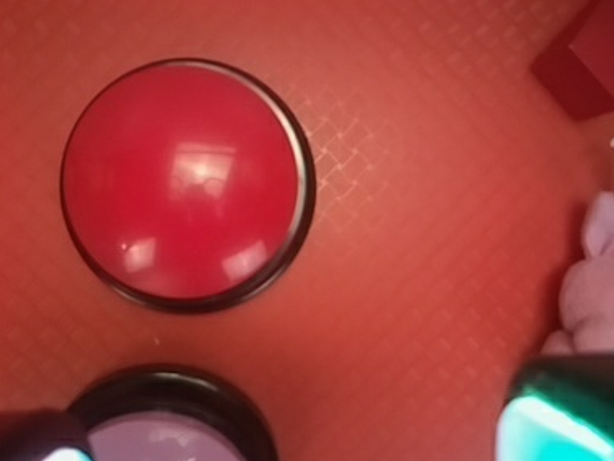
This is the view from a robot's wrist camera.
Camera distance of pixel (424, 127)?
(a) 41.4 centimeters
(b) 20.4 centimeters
b
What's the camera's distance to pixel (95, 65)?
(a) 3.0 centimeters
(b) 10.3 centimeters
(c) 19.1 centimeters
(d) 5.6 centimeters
c
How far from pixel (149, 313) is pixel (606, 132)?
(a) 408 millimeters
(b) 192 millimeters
b
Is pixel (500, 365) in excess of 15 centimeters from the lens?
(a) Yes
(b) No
a
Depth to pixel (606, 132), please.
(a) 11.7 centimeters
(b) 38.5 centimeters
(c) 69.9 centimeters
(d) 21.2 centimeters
d
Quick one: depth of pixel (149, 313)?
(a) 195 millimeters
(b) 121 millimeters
a
